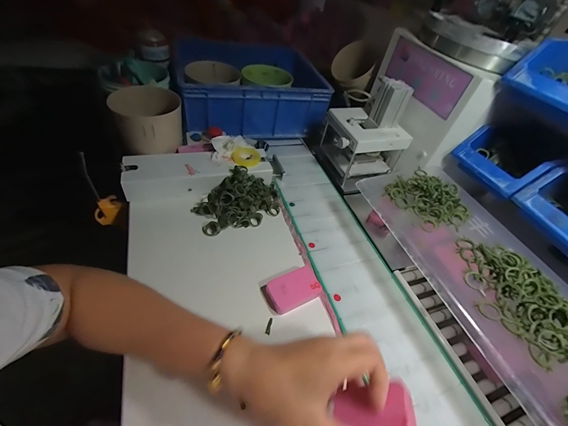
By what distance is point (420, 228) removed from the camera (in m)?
0.383

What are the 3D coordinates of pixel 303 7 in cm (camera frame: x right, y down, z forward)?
(8.5, -89.7, 119.6)

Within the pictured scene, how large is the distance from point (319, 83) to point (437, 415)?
0.619 meters

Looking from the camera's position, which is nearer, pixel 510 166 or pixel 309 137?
pixel 510 166

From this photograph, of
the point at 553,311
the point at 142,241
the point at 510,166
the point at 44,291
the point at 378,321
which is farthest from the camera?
the point at 510,166

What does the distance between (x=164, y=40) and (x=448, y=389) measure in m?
0.742

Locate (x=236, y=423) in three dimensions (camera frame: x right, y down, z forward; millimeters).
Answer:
(-49, 217, 283)

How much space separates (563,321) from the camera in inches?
11.27

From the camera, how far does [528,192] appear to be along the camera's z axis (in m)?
0.396

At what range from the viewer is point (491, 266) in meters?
0.339

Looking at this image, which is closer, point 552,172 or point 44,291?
point 44,291

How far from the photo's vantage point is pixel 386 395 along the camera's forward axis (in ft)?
0.782

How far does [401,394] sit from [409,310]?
17.3 cm

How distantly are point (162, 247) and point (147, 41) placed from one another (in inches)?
16.37

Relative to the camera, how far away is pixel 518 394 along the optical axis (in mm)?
258

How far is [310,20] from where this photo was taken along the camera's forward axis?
1.222 metres

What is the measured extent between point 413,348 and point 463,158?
32.8 cm

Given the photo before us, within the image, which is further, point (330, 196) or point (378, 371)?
point (330, 196)

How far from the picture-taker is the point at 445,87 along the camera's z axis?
476mm

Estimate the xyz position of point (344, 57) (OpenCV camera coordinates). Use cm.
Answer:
(15.3, -39.3, 69.5)

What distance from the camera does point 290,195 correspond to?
0.529m

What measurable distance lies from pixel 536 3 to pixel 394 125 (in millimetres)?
253

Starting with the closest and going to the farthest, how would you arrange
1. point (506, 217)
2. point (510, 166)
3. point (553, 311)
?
1. point (553, 311)
2. point (510, 166)
3. point (506, 217)
